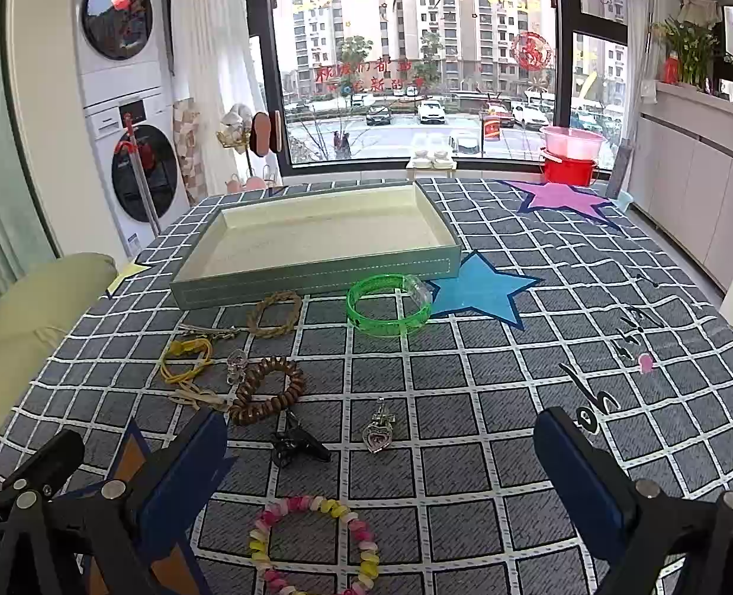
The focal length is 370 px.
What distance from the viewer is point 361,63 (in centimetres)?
181.0

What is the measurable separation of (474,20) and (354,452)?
224.6cm

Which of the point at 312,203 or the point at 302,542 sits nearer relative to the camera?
the point at 302,542

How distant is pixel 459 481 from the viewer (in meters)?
0.182

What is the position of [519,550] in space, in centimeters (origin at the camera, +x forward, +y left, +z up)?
(14.1, -7.8, -13.0)

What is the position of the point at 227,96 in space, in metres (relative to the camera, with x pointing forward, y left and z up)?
(1.776, 0.814, 1.170)

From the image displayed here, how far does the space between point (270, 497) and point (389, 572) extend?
0.264 ft

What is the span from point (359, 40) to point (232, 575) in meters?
2.272

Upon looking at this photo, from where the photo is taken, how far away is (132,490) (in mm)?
60

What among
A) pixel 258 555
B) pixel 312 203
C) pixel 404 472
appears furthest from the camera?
pixel 312 203

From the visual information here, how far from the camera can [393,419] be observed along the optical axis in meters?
0.222

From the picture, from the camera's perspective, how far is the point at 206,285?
0.327 meters

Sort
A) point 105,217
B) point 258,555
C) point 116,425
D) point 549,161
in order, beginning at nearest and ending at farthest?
point 258,555, point 116,425, point 105,217, point 549,161

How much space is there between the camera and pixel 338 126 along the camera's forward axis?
2.057m

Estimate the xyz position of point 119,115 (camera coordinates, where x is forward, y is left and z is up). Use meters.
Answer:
(1.208, 1.117, 0.828)

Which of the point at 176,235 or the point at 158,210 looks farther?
the point at 158,210

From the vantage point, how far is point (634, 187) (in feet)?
5.587

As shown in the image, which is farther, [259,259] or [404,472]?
[259,259]

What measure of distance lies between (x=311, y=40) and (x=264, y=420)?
2.204 metres

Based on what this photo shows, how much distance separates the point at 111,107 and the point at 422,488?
177.8 cm

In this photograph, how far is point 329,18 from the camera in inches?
64.57

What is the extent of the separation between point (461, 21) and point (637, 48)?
1067mm

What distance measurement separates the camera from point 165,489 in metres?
0.064
